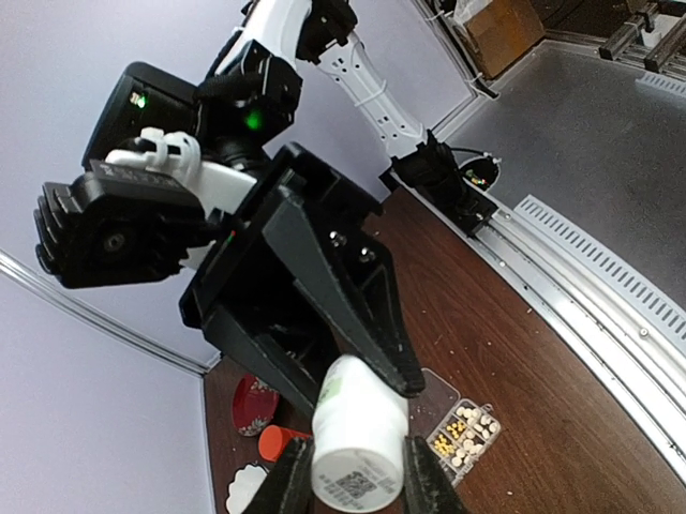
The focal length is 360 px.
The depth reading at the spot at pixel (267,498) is 2.5 in.
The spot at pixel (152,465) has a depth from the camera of 23.5 in.
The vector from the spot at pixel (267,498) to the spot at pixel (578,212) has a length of 20.6 in.
